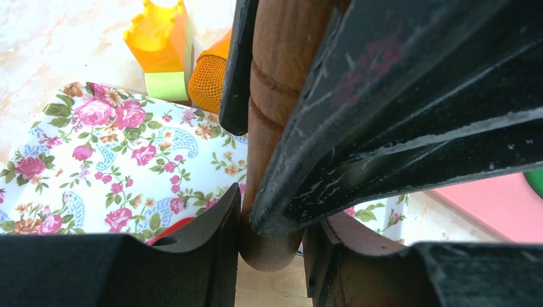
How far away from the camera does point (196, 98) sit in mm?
219

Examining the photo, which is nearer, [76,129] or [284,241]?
[284,241]

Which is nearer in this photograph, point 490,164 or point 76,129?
point 490,164

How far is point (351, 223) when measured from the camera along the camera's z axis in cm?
9.1

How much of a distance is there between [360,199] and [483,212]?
0.679ft

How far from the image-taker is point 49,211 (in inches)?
8.22

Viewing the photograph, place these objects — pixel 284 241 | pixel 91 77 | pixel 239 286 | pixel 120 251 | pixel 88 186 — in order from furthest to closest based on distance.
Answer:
pixel 91 77
pixel 88 186
pixel 239 286
pixel 284 241
pixel 120 251

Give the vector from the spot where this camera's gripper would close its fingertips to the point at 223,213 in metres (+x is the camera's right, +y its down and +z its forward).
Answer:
(-0.019, 0.002, -0.050)

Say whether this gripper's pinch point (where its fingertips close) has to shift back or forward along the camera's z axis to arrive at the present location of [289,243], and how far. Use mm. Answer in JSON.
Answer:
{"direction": "back", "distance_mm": 38}

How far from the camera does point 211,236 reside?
0.254 feet

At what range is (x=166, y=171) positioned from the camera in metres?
0.223

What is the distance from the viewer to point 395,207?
21.8 cm

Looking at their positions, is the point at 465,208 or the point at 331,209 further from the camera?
the point at 465,208

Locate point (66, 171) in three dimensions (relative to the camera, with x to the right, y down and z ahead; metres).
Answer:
(-0.169, 0.015, 0.221)

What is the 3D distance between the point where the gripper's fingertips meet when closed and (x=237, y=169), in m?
0.083

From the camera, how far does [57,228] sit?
204 mm

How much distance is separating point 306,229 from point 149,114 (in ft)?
0.603

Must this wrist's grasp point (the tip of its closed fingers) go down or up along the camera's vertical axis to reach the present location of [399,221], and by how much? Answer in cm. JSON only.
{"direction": "down", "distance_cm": 3.4}

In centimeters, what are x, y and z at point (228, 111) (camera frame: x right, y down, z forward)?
(-1.6, -1.4, 9.2)

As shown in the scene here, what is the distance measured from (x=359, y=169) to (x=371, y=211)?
167 millimetres

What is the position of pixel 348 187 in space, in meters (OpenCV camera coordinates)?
(0.018, 0.009, 0.070)

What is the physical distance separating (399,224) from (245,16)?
0.198m

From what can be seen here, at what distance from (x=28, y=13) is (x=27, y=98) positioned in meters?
0.105

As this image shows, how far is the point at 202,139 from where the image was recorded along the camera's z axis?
23.5 cm

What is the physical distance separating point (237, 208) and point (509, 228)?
0.225 metres

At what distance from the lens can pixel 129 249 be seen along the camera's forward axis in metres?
0.036

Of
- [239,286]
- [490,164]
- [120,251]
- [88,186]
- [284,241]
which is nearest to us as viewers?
[120,251]
